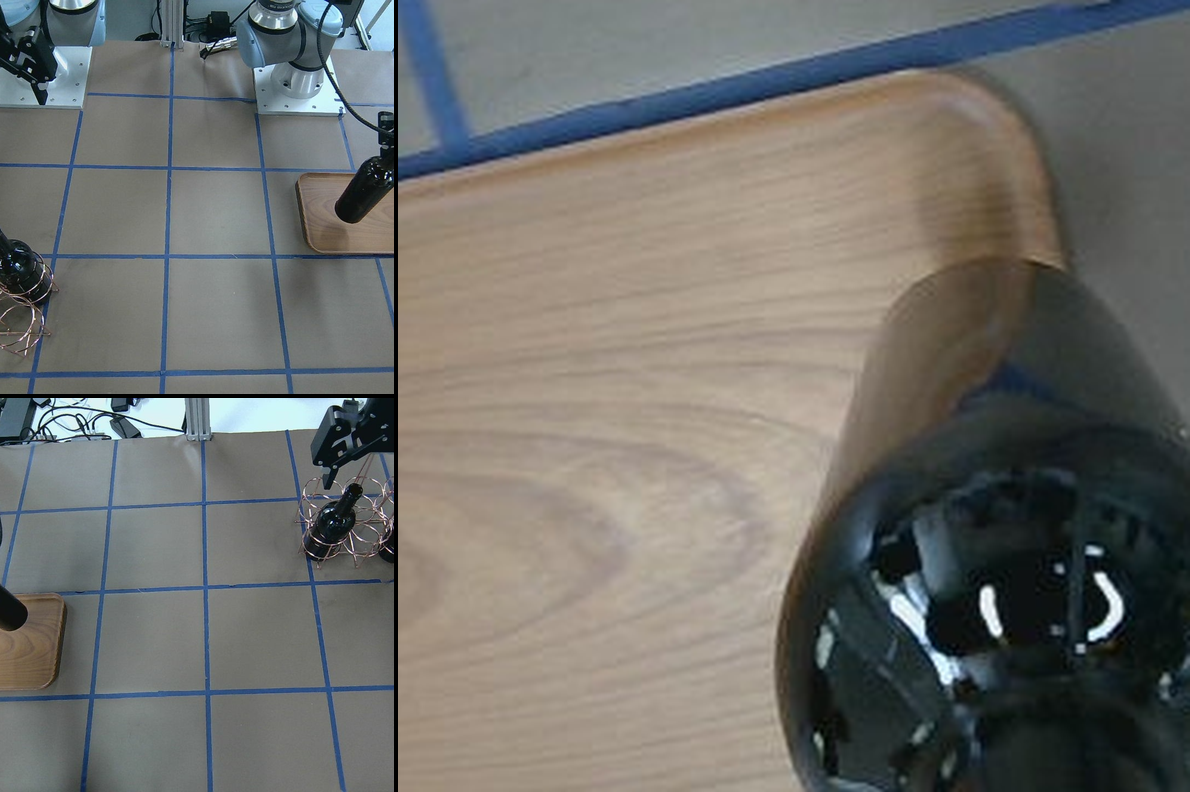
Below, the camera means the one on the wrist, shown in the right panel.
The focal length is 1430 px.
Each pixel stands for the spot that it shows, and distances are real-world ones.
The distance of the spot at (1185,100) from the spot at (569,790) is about 290 mm.
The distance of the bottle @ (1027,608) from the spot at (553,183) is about 281 mm.
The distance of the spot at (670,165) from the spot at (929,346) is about 169 mm.
